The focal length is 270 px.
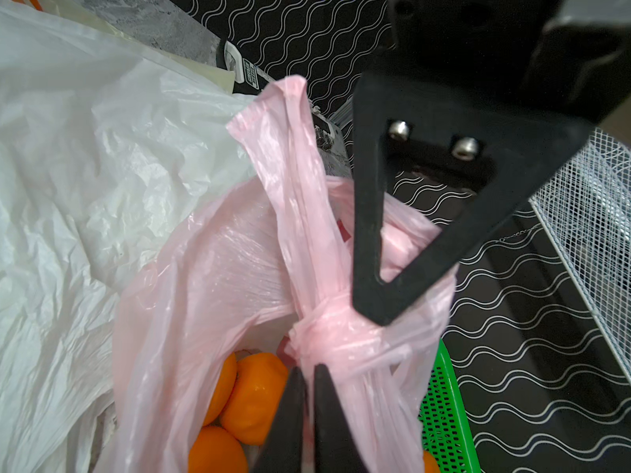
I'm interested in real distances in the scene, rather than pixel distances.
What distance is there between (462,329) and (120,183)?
0.59 metres

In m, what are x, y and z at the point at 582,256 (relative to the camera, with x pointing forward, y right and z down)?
(0.321, 0.318, 0.022)

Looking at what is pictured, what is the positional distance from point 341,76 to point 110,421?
794 millimetres

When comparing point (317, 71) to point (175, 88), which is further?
point (317, 71)

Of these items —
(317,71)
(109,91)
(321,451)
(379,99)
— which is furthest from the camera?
(317,71)

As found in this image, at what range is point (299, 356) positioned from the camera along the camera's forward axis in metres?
0.10

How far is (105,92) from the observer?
0.27 m

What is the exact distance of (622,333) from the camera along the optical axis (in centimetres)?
28.9

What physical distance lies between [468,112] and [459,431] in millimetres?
508

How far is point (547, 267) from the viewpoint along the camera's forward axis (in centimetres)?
45.4

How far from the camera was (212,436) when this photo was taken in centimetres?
23.4

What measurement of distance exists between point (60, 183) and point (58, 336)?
117 millimetres

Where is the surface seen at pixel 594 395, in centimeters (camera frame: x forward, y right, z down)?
(39.6, 40.5, 21.5)

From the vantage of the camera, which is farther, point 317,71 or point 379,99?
point 317,71

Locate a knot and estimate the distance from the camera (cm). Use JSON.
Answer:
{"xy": [324, 327], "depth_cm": 10.2}

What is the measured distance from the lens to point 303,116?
100mm

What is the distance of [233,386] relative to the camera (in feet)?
0.85

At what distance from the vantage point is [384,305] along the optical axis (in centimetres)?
9.9
